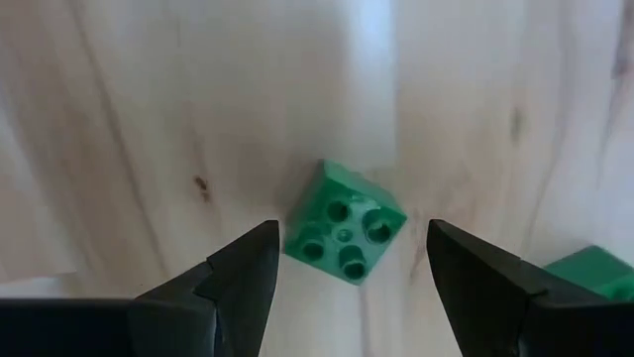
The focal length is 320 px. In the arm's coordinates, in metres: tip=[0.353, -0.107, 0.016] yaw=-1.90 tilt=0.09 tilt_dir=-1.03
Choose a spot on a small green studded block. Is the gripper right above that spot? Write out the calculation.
Small green studded block: at (344, 236)
Where the gripper would land: (351, 234)
Error right in the image ≈ -0.003 m
Error up in the image ≈ -0.002 m
Image right, in the arm's axes = (cos(yaw), sin(yaw)) = (cos(-1.90), sin(-1.90)) = (-0.323, -0.946)
Image up, in the arm's axes = (-sin(yaw), cos(yaw)) = (0.946, -0.323)
Move = error right × image right + error up × image up = -0.003 × (-0.323, -0.946) + (-0.002) × (0.946, -0.323) = (-0.001, 0.003) m
New position = tip + move = (0.353, -0.107) + (-0.001, 0.003) = (0.352, -0.104) m
Length of the move = √((-0.001)² + 0.003²) = 0.003 m
Lined up (within 0.02 m)? 0.003 < 0.02, so yes
